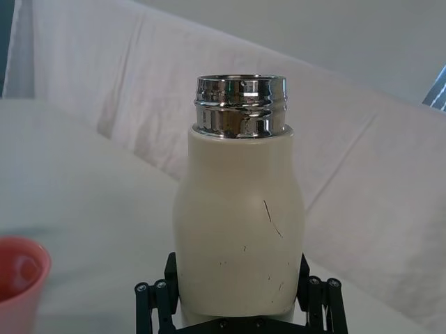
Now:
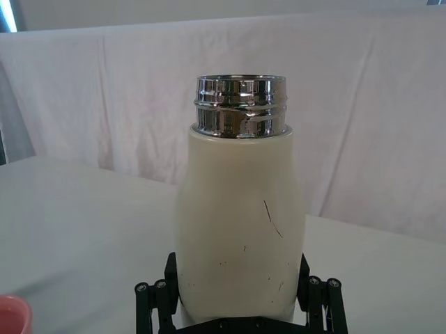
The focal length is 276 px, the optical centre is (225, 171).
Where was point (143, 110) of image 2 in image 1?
[159, 95]
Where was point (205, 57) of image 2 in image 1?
[232, 71]
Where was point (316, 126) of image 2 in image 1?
[306, 166]
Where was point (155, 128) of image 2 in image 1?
[164, 115]
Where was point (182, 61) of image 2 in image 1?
[210, 67]
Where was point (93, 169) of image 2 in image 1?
[93, 132]
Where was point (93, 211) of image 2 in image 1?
[87, 176]
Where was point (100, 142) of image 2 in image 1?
[105, 108]
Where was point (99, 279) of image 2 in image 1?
[86, 243]
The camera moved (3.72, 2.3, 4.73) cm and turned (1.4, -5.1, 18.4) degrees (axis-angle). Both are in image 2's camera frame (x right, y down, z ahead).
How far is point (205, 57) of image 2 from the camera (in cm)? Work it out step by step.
In image 1: (232, 71)
Lens distortion: small
Without the rotation = (232, 71) rotated by (-1.4, 5.1, -18.4) degrees = (225, 77)
Shift in x = 225 − 205 = 20 px
Pixels from centre = 225 − 225 = 0 px
Depth = (focal length × move right − pixels from centre × move ahead) / shift = (276 × 3.72 − 0 × 4.73) / 20 = (1026.72 − 0) / 20 = 1026.72 / 20 = 51.3 cm
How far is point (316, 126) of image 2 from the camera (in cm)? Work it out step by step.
In image 1: (306, 166)
Lens distortion: small
Without the rotation = (306, 166) rotated by (-1.4, 5.1, -18.4) degrees = (328, 143)
Shift in y = 143 − 126 = 17 px
Pixels from centre = 143 − 171 = -28 px
Depth = (focal length × move down − pixels from centre × move ahead) / shift = (276 × 2.3 − (-28) × 4.73) / 17 = (634.8 − (-132.44)) / 17 = 767.24 / 17 = 45.1 cm
